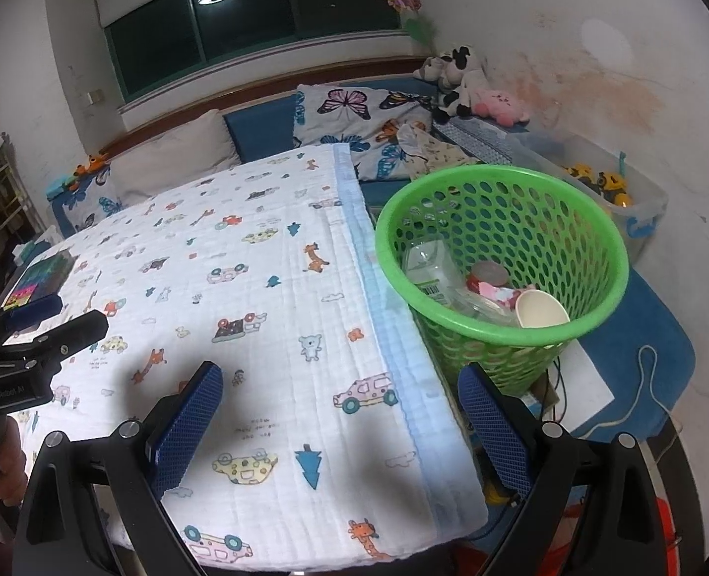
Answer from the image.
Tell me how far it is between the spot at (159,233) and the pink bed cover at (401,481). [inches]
I can't spot any pink bed cover.
